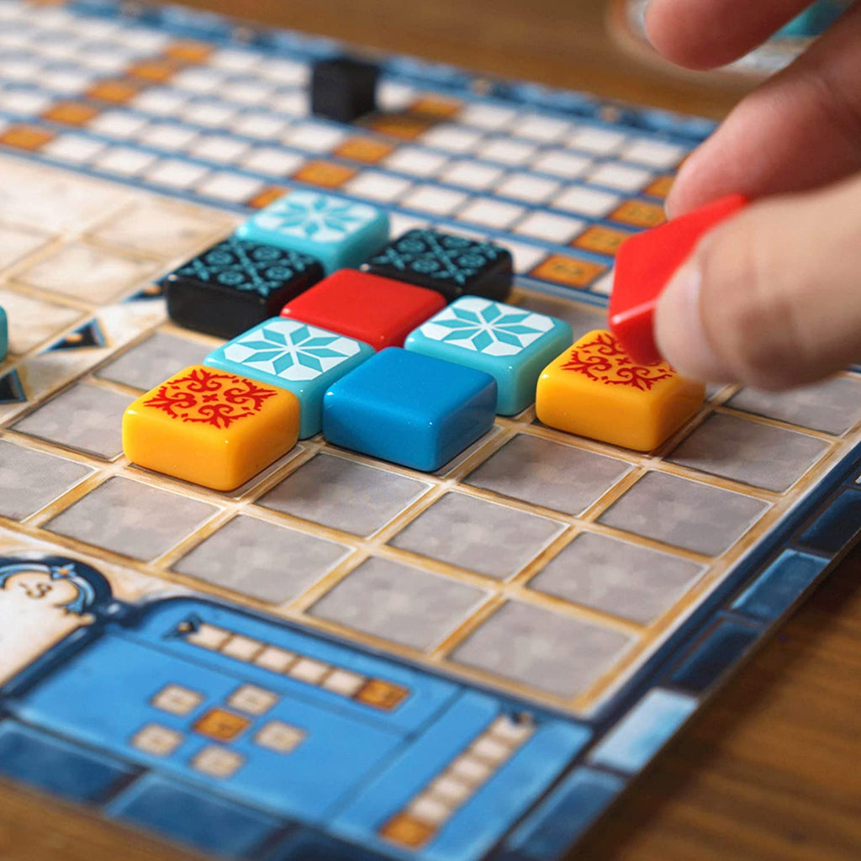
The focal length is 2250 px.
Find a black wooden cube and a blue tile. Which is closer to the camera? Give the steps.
Black wooden cube: pixel (344, 88), depth ≈ 44.7 cm
Blue tile: pixel (409, 409), depth ≈ 32.7 cm
Comparison: 32.7 < 44.7
Closer to the camera: blue tile
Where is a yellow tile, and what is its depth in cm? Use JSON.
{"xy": [210, 427], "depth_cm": 32.0}
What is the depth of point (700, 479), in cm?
32.6
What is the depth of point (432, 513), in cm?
31.8
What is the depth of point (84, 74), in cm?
47.2
